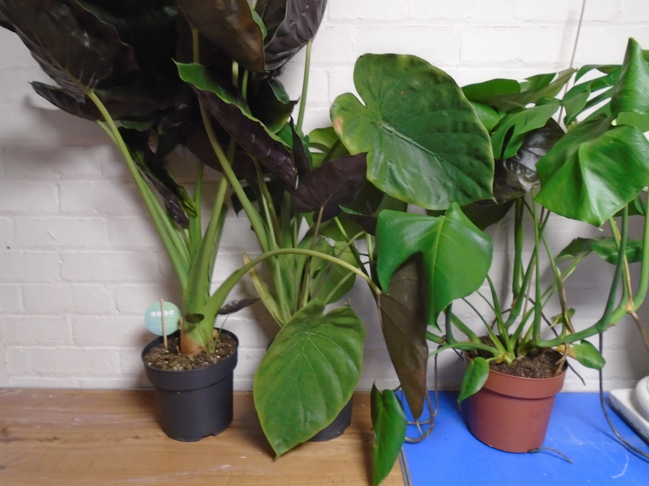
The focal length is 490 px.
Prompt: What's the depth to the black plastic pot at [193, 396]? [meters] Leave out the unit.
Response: 0.974

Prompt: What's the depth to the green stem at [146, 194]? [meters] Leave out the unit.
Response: 0.964

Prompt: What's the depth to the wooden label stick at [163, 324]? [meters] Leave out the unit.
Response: 0.990

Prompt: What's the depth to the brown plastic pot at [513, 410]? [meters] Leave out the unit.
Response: 0.955

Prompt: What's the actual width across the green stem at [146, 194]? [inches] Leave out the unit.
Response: 0.8

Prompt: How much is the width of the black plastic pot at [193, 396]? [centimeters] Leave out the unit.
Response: 15.2

